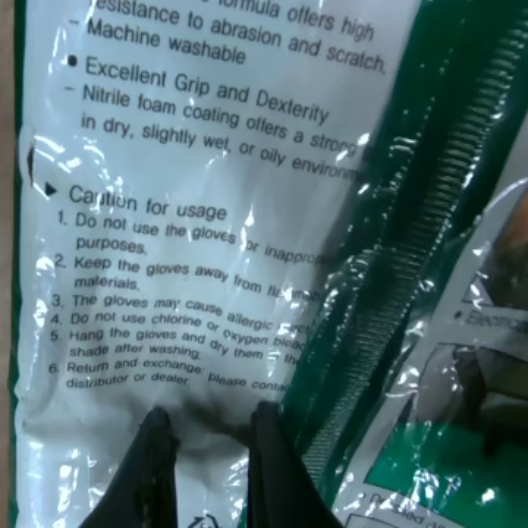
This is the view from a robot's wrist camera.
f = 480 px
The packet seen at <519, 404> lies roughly 61 millimeters from the fingertips.
